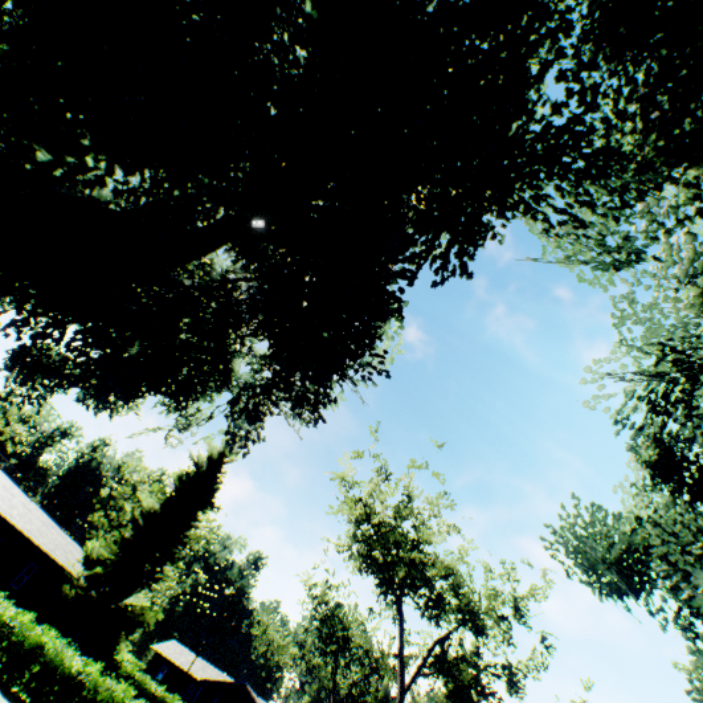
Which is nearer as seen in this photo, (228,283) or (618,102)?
(618,102)

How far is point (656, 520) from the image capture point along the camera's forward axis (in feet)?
57.4

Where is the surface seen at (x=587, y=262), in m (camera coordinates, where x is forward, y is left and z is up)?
(14.45, -8.08, 3.09)

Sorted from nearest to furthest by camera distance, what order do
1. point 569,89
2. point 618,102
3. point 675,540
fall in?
point 569,89 < point 618,102 < point 675,540

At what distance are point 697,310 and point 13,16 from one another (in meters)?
26.5

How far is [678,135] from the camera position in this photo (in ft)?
39.2

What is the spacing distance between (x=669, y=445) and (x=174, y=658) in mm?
72146

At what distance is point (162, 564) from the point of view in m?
36.7

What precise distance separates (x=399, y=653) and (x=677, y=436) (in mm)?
22435

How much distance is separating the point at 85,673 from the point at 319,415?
13.5 m

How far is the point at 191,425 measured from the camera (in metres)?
23.3

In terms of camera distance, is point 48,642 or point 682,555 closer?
point 682,555

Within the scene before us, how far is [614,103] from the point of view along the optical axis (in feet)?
38.9

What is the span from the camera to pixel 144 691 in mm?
36693

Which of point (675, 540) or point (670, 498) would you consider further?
point (670, 498)

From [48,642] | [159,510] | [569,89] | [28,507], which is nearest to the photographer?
[569,89]

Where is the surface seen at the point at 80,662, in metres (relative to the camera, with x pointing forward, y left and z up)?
(17.20, 10.67, -12.15)

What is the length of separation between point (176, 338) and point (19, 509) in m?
20.9

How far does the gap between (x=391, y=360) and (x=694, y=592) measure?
12.9 metres

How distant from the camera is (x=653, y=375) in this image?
15526 mm

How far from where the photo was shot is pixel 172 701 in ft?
119

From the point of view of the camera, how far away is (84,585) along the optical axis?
34.2m

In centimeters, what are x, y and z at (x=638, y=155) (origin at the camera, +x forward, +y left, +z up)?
(1255, -866, 595)
